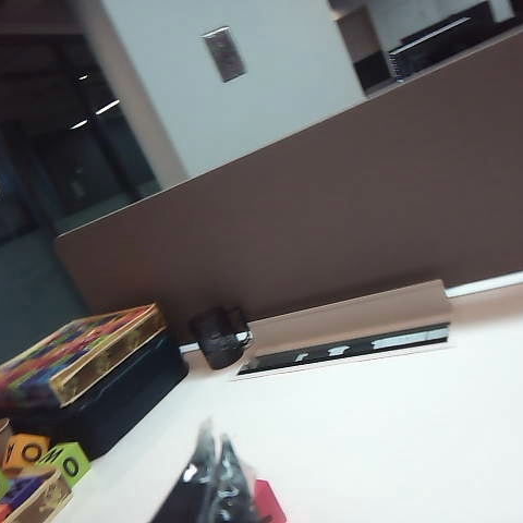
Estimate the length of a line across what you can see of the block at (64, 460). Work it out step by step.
True size ≈ 6.6 cm
Edge pixels: (52, 448), (81, 477)
Size in the image = √((81 - 52)² + (477 - 448)²) = 41 px
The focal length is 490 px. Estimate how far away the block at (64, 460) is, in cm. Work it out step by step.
Distance = focal length × true size / size in the image = 490 × 6.6 / 41 = 78.9 cm
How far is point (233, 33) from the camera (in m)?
2.222
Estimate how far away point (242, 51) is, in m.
2.242
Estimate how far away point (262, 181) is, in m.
0.840
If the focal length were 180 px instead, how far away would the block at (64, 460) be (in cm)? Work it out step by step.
Distance = focal length × true size / size in the image = 180 × 6.6 / 41 = 29.0 cm
